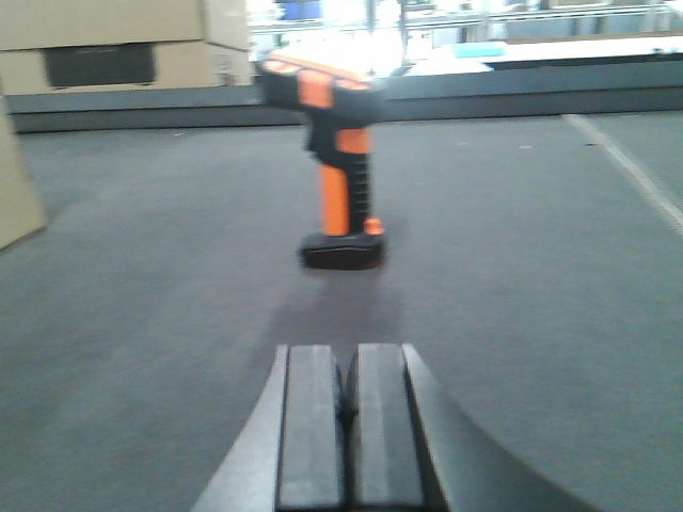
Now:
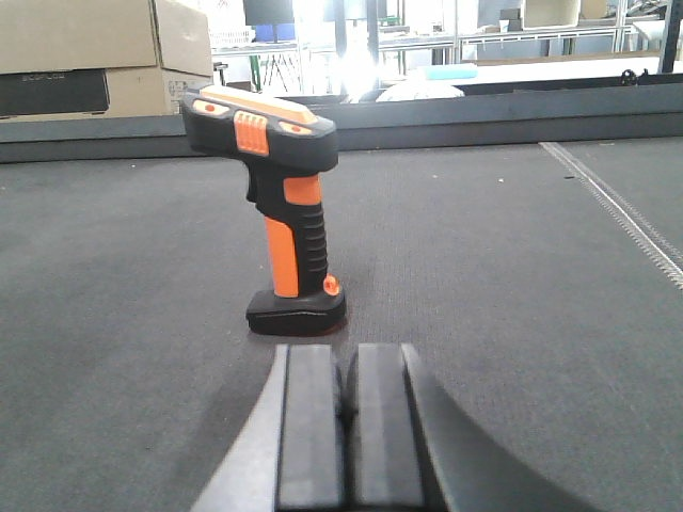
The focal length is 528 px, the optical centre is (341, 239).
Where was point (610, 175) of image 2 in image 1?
[633, 144]
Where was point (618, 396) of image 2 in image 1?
[638, 342]
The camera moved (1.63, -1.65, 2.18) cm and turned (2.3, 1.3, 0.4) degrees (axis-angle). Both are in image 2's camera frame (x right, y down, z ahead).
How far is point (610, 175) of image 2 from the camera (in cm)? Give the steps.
In image 1: (633, 144)
Lens distortion: small
Corrected for the turn = (633, 144) rotated by (-2.3, -1.3, -0.4) degrees = (615, 165)
Disparity in y = 165 - 175 = -10 px
Pixels from centre = 165 - 239 = -74 px
Depth = (focal length * move down - pixels from centre * move ahead) / disparity = (528 * (-1.65) - (-74) * 2.18) / (-10) = (-871.2 - (-161.32)) / (-10) = -709.88 / (-10) = 71.0 cm
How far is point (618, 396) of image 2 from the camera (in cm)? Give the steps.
In image 1: (638, 342)
Lens distortion: small
Corrected for the turn = (638, 342) rotated by (-2.3, -1.3, -0.4) degrees = (626, 361)
Disparity in y = 361 - 396 = -35 px
Pixels from centre = 361 - 239 = 122 px
Depth = (focal length * move down - pixels from centre * move ahead) / disparity = (528 * (-1.65) - 122 * 2.18) / (-35) = (-871.2 - 265.96) / (-35) = -1137.16 / (-35) = 32.5 cm
